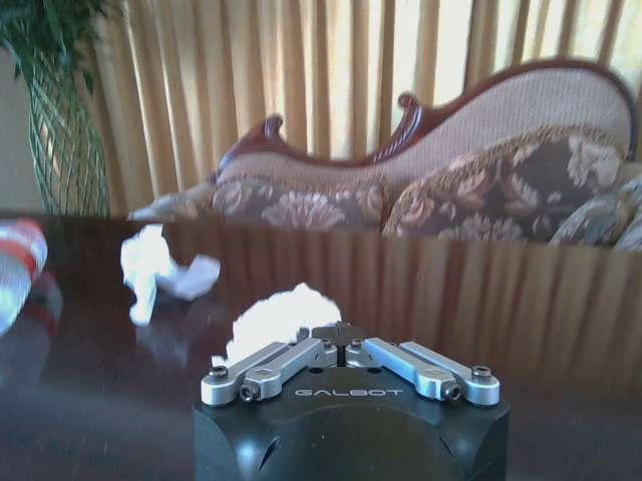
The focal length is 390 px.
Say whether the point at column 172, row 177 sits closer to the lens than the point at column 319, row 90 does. No.
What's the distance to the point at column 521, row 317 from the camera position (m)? Roughly 0.31 meters.
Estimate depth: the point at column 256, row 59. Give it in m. Roughly 2.16 meters.
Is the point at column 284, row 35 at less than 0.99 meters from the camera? No.
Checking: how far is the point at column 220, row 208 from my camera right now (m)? Roughly 1.55 meters.
